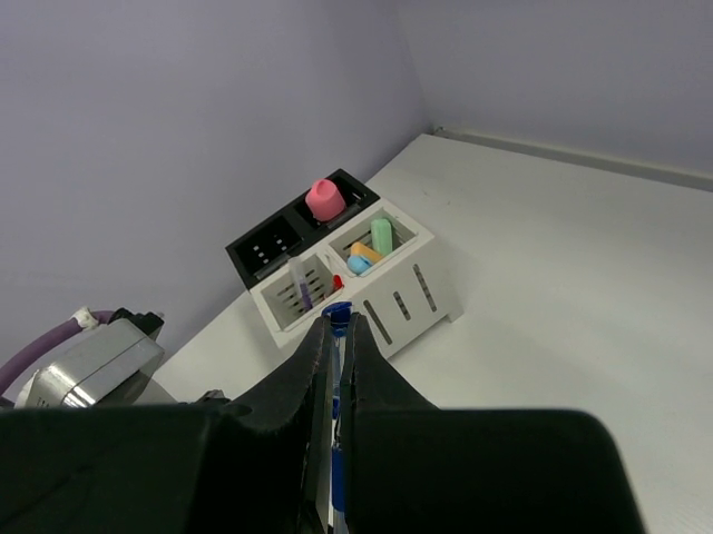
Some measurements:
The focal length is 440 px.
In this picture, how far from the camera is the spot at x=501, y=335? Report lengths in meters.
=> 0.479
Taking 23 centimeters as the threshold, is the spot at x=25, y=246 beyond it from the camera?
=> Yes.
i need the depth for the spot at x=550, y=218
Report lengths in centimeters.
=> 56.6
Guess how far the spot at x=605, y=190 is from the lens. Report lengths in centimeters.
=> 56.3
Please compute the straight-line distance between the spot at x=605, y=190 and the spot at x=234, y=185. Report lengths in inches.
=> 20.2
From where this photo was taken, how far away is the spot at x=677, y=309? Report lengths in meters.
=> 0.424
